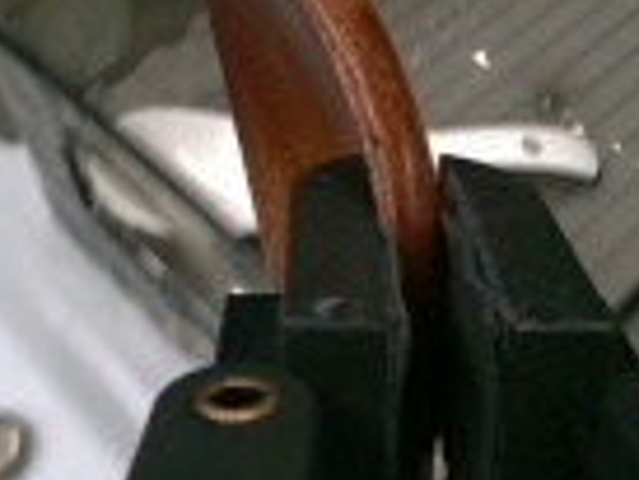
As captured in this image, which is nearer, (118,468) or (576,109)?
(118,468)

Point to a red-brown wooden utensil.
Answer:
(296, 48)

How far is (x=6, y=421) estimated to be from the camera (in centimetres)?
23.8

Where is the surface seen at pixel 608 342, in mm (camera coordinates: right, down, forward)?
(21, 7, 75)

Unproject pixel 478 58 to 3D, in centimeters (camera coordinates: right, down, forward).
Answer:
(4.8, -5.6, 30.8)

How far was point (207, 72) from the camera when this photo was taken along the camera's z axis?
30.6cm

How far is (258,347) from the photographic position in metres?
0.087

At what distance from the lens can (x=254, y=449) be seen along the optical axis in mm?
67

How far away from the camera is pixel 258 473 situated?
6.5 cm

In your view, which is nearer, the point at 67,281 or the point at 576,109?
the point at 67,281

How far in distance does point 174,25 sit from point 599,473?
9.98 inches

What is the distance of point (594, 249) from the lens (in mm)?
264

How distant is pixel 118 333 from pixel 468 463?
183mm

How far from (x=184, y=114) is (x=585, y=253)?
11.3cm

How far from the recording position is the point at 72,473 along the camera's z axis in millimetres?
235

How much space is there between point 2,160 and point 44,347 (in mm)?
66

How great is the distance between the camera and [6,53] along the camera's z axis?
0.209 meters

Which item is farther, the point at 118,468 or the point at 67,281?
the point at 67,281
